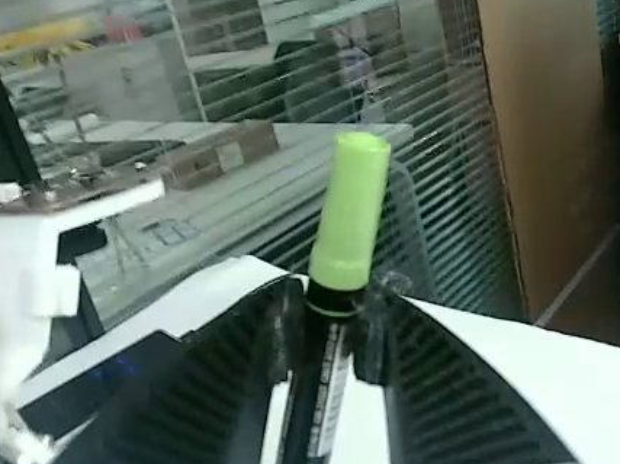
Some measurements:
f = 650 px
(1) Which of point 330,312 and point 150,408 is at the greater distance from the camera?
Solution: point 330,312
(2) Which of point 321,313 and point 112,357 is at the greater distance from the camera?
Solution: point 112,357
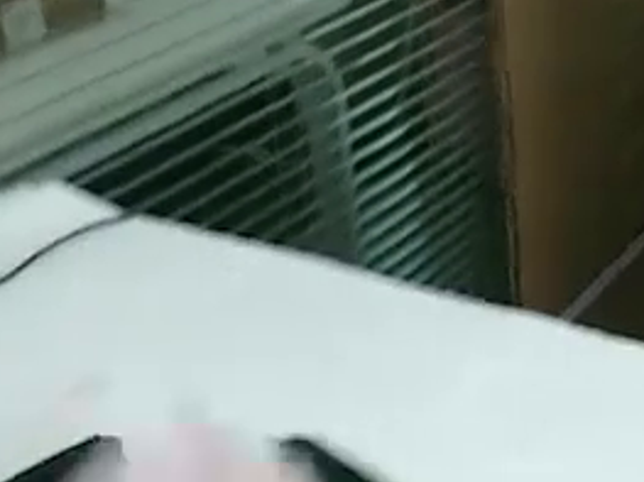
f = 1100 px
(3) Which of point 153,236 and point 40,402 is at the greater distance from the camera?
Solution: point 153,236
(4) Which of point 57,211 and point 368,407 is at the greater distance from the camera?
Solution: point 57,211
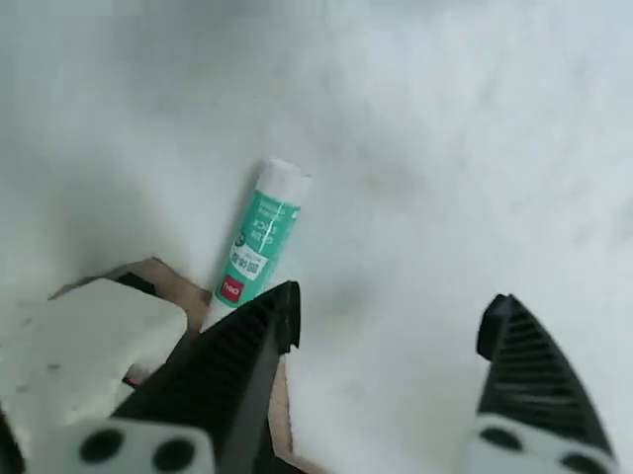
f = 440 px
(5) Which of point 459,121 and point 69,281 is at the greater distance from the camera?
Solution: point 69,281
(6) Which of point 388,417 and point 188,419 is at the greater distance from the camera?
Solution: point 388,417
